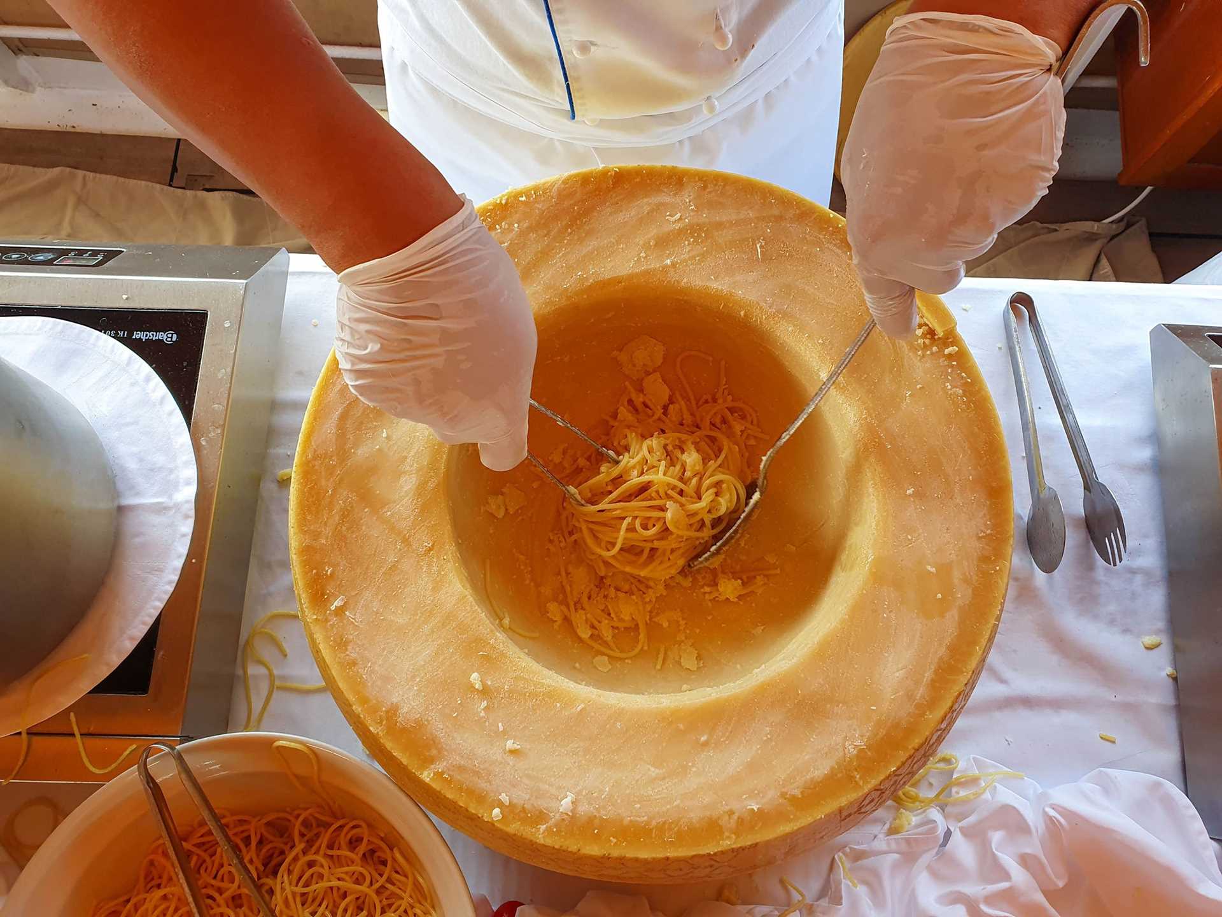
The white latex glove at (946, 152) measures 0.112 metres across.
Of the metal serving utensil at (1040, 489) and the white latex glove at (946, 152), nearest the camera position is the white latex glove.
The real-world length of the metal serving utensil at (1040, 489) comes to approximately 0.199 metres.
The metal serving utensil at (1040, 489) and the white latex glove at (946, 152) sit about 0.297 metres from each other.
